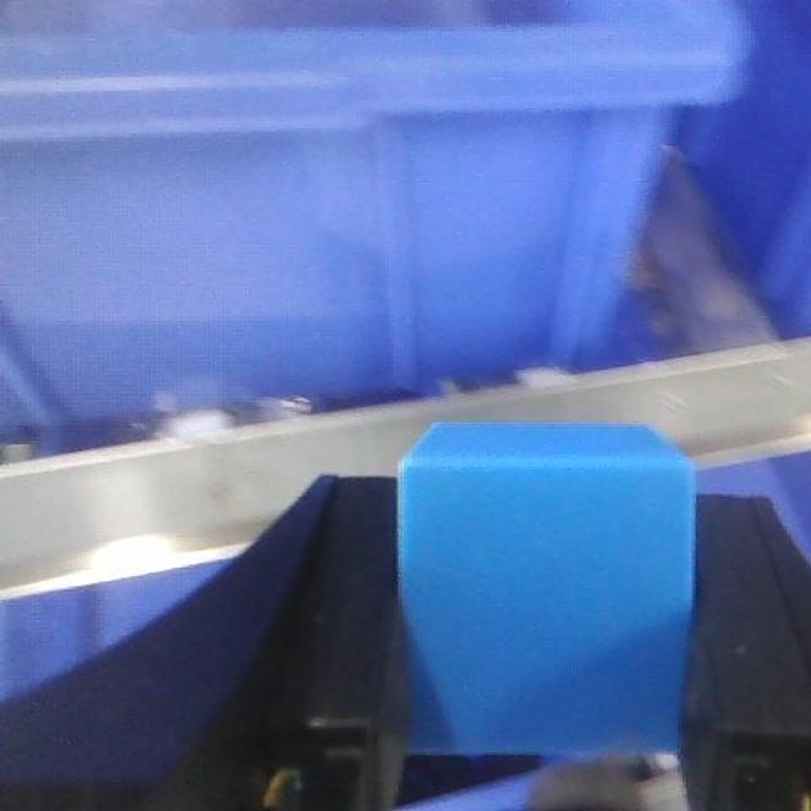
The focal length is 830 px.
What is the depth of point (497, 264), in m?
0.28
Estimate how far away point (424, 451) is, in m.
0.10
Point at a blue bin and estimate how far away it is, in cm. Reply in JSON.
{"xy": [267, 198], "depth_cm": 27.5}
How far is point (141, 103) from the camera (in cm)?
23.0
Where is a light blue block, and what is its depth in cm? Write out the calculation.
Position in the image: (546, 549)
Endpoints: (402, 588), (691, 588)
Apparent size = 691 - 402 = 289 px
Actual size ~ 3.2 cm
Distance = focal length * actual size / apparent size = 830 * 3.2 / 289 = 9.2 cm
